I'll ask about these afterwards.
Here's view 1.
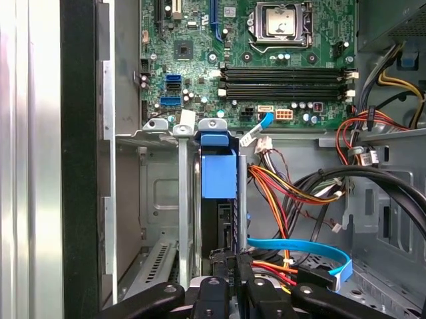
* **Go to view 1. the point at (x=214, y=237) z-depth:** 6.6 in
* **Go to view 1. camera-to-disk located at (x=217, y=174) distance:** 6.4 in
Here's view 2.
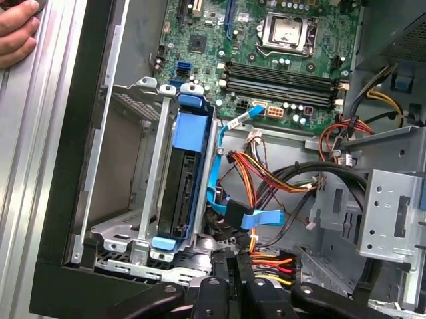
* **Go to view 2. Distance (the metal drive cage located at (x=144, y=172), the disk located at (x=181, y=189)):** 6.7 in
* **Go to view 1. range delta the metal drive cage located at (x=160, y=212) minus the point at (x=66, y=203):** 6.9 in
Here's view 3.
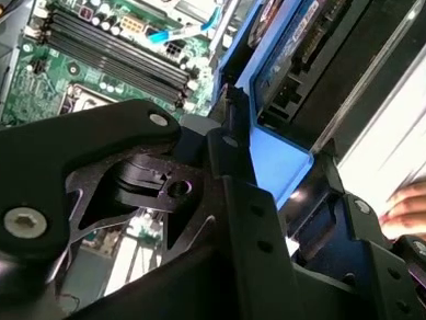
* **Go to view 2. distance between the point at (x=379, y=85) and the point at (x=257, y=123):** 6.6 in
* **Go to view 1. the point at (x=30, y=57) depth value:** 12.4 in
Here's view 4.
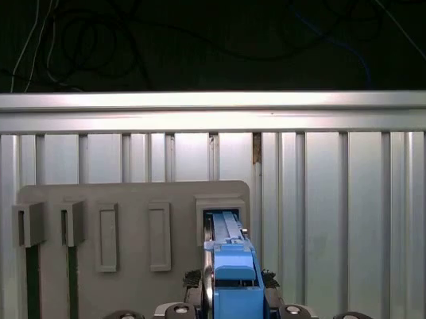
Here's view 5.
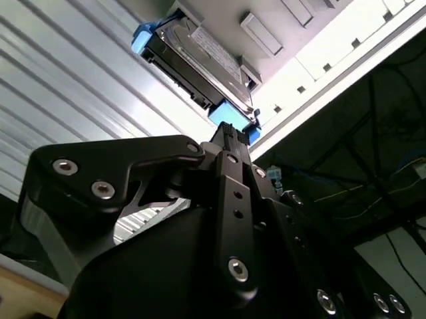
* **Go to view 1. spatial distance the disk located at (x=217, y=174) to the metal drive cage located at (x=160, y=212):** 7.0 in
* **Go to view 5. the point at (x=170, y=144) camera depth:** 4.3 in
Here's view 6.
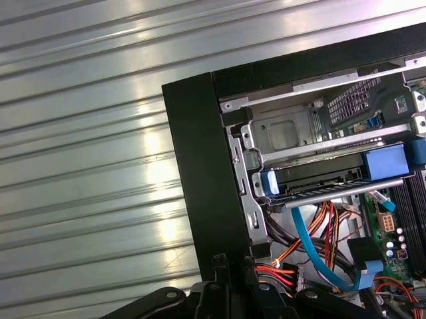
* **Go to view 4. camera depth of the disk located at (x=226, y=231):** 7.1 in
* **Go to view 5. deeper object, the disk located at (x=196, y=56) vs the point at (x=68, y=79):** the point at (x=68, y=79)
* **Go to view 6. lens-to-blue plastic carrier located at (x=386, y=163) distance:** 7.4 in
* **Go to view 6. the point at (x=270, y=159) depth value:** 7.7 in
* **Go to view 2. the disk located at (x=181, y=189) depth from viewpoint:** 7.9 in
